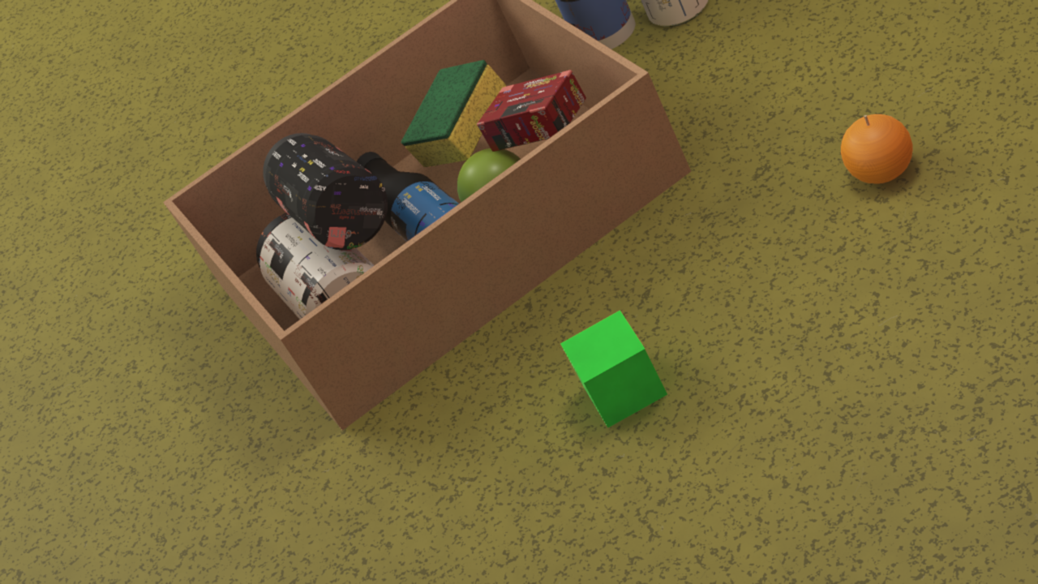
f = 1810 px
Measure how far pixel column 234, row 301 and the box located at column 531, row 110 are from each other.
A) 0.19 m
B) 0.37 m
-> B)
For this image, determine the depth of the jar located at column 325, row 191.
A) 0.83 m
B) 3.06 m
C) 0.43 m
D) 1.59 m
-> D)
Give me the depth of the box located at column 531, row 110.
A) 0.95 m
B) 1.64 m
C) 0.55 m
D) 0.32 m
-> B)
I need to know if the cube located at column 614, row 368 is closer than 3 m to the camera.
A) Yes
B) No
-> A)
Please give distance of the jar located at column 325, row 191 from the sponge located at column 452, row 113.
A) 0.31 m
B) 0.18 m
C) 0.54 m
D) 0.10 m
-> B)
